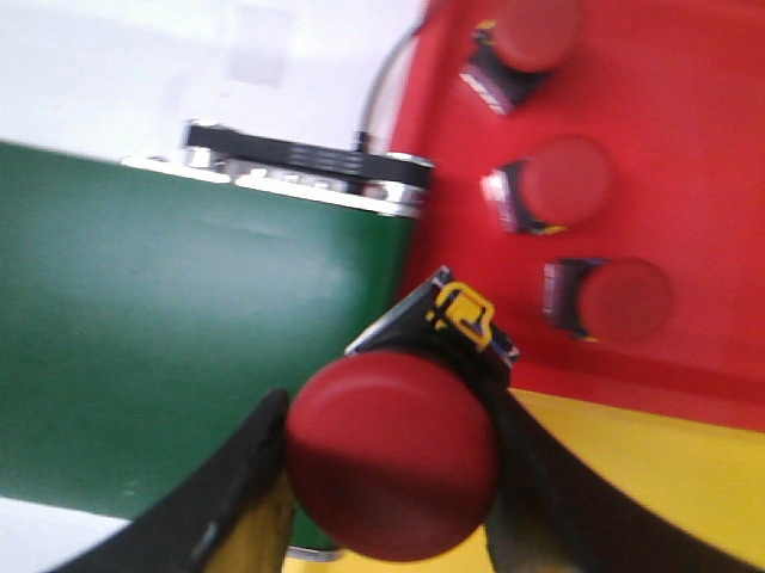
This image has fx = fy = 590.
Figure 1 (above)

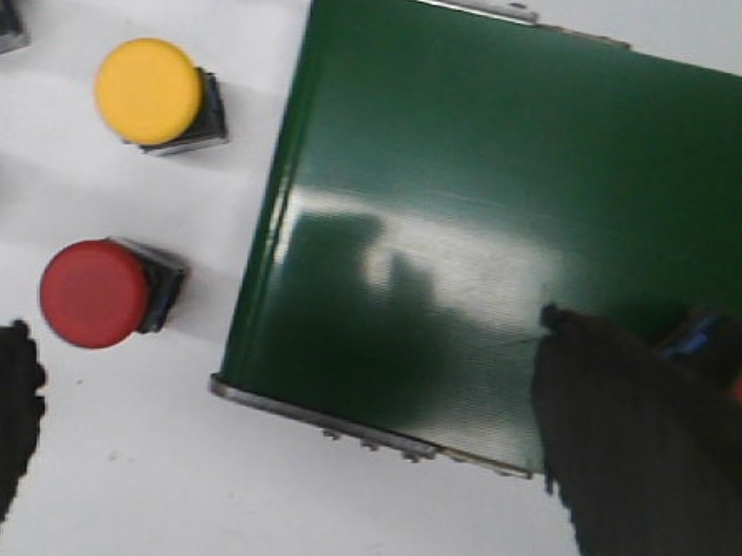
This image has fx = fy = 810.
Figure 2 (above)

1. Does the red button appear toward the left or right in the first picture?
right
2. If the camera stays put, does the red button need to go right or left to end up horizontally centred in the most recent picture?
right
